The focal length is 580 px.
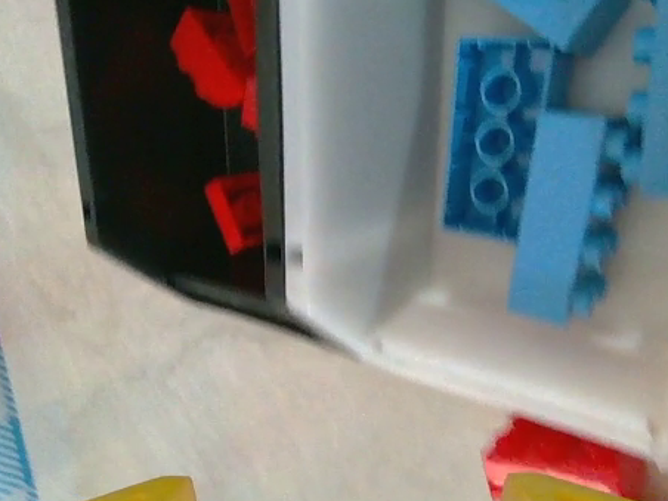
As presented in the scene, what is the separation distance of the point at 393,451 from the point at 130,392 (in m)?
0.231

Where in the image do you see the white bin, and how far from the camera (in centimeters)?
[345, 195], 18.9 centimeters

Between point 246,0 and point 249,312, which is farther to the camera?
point 249,312

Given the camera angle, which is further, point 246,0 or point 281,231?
point 246,0

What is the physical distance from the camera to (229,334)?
1.105 ft

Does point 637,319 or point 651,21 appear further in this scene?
point 637,319

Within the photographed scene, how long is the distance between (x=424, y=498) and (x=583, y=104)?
0.621ft

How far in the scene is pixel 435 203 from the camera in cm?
23.5

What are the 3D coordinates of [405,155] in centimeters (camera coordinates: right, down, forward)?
(2.6, -3.4, 21.4)

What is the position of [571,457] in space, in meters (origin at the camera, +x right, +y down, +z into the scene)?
(0.081, 0.071, 0.193)

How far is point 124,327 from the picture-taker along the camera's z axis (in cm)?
40.9

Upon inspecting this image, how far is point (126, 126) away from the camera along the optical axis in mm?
258

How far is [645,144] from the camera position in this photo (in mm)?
155

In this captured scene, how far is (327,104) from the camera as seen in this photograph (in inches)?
6.87

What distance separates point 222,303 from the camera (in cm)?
27.5

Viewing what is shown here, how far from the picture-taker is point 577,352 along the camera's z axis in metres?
0.197

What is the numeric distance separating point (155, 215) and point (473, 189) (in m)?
0.153

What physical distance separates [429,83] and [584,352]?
0.111 metres
